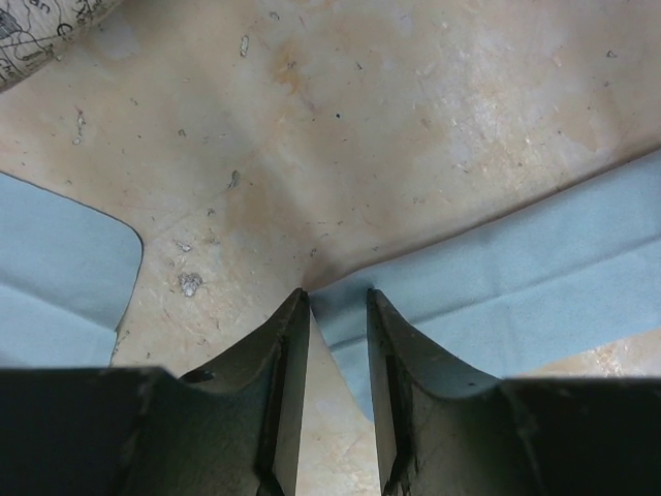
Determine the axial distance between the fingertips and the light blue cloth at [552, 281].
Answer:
Roughly 0.7 cm.
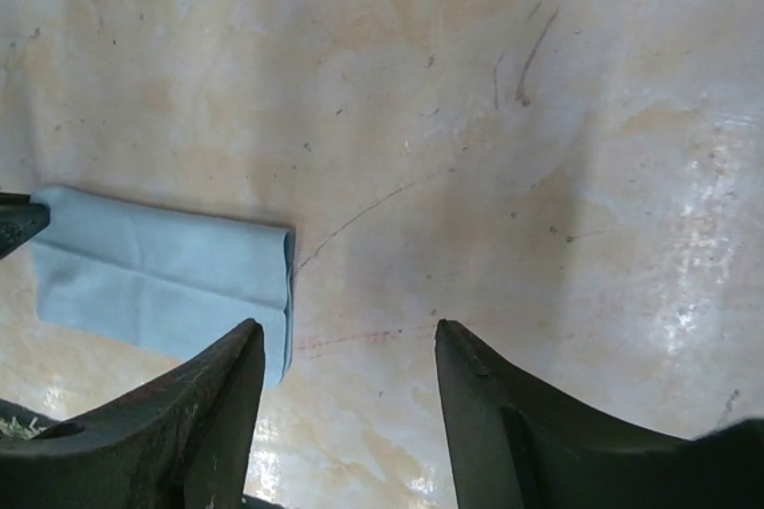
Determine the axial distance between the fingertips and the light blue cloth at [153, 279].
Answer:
Roughly 5.5 cm.
